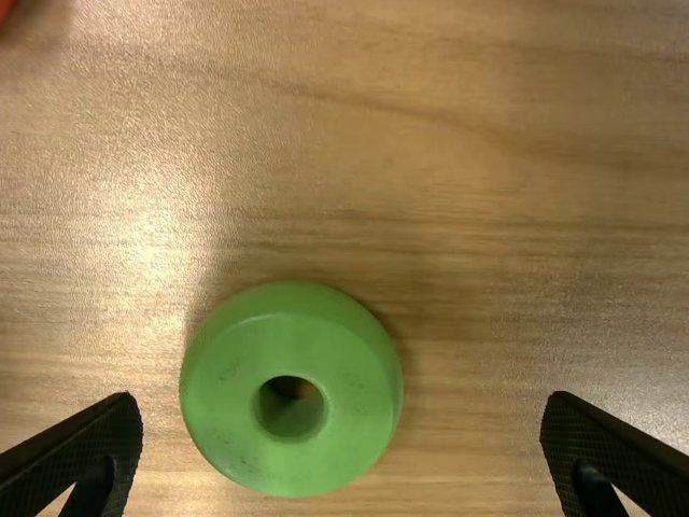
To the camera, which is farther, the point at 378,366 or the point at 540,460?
the point at 540,460

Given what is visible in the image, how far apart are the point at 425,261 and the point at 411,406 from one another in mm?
42

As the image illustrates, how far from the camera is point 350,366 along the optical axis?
9.1 centimetres

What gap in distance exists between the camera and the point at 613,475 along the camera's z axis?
0.229ft

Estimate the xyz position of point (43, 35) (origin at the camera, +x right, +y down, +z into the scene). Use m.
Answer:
(-0.066, -0.051, 0.093)

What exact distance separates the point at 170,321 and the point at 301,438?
46 mm

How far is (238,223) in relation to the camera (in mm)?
104

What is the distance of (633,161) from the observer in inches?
3.94

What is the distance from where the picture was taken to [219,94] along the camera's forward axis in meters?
0.096

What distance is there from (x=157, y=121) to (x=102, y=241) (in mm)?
34

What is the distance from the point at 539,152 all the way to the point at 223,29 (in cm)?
7.9

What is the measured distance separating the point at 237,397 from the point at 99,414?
1.07 inches

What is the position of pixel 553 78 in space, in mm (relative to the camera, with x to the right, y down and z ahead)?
(50, -42, 95)

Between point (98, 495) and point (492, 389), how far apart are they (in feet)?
0.318

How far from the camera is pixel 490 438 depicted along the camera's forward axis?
119 millimetres

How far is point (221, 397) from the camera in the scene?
9.4 cm

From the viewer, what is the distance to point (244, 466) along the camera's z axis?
3.85 inches

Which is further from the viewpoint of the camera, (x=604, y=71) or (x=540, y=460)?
(x=540, y=460)

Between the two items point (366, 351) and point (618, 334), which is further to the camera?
point (618, 334)

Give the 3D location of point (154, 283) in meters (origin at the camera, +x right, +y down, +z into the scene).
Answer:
(-0.047, 0.006, 0.108)

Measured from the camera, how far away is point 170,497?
0.124 metres
